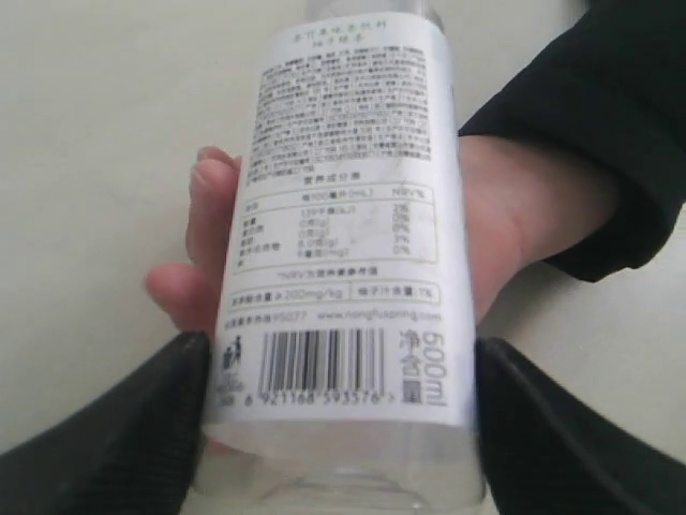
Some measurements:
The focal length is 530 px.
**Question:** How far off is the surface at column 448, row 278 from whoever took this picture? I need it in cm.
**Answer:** 10.6 centimetres.

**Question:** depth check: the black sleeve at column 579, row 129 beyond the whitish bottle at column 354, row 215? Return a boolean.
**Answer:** True

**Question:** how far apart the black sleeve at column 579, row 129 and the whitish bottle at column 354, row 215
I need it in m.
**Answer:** 0.120 metres.

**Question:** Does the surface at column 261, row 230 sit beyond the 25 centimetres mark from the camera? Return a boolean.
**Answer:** False

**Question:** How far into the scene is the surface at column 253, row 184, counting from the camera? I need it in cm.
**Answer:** 11.9 centimetres.

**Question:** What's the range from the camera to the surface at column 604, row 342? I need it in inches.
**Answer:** 10.0 inches.

